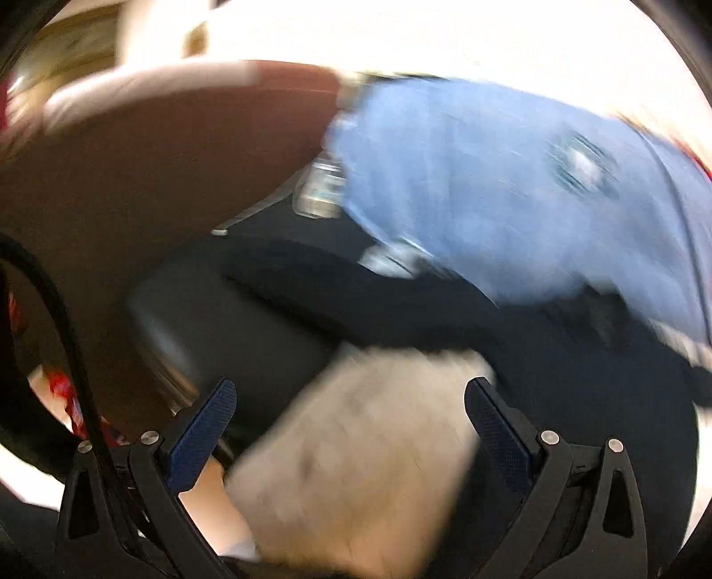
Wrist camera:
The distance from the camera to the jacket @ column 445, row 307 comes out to 410 mm.
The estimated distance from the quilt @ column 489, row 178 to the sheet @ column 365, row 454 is 522 mm.
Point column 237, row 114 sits 437 mm from the camera.
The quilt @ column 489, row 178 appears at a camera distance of 460 mm.
